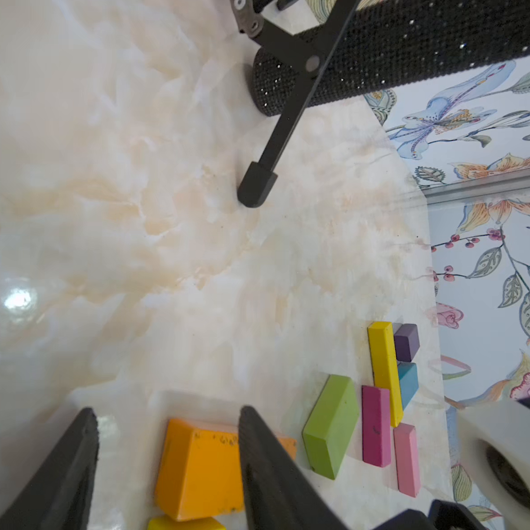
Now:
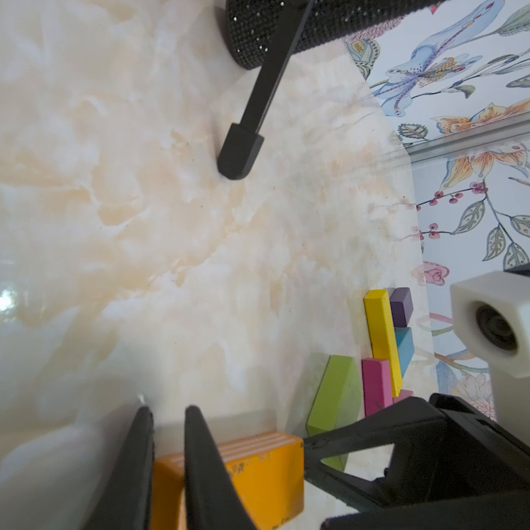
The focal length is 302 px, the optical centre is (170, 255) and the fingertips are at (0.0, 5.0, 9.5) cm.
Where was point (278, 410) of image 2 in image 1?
[276, 411]
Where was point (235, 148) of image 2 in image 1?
[253, 181]
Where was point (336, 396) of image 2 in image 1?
[332, 411]
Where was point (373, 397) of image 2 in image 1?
[371, 422]
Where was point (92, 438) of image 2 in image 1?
[126, 394]
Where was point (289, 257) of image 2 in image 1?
[295, 279]
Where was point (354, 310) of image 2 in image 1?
[357, 337]
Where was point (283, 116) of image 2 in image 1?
[297, 153]
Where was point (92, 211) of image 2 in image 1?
[140, 222]
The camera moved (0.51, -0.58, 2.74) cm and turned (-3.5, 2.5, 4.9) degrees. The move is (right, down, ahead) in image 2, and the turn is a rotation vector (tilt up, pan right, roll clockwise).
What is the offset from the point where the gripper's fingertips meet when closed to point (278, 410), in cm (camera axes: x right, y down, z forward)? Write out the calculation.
In image 1: (276, 411)
Lens distortion: small
With the camera's turn undone = (276, 411) rotated by (3.5, -2.5, -4.9) degrees = (270, 378)
Shift in y = 378 − 410 = -32 px
Pixels from centre = 378 − 255 = 123 px
Depth = (focal length × move down − pixels from centre × move ahead) / shift = (302 × (-0.58) − 123 × 2.74) / (-32) = (-175.16 − 337.02) / (-32) = -512.18 / (-32) = 16.0 cm
Right of the camera ≈ 5.8 cm
Down from the camera ≈ 7.7 cm
Offset = (right, down, depth) − fingertips = (5.8, 7.7, 16.0) − (0.0, 5.0, 9.5) = (5.8, 2.7, 6.5) cm
Between the fingers? no
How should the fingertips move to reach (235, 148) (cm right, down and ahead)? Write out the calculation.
In image 1: (253, 181)
Lens distortion: small
With the camera's turn undone = (253, 181) rotated by (3.5, -2.5, -4.9) degrees = (233, 156)
Shift in y = 156 − 148 = 8 px, too small to triangulate
Estimated depth ≈ 13.3 cm
Right of the camera ≈ 2.9 cm
Down from the camera ≈ -4.4 cm
Offset = (right, down, depth) − fingertips = (2.9, -4.4, 13.3) − (0.0, 5.0, 9.5) = (2.9, -9.4, 3.8) cm
Between the fingers? no
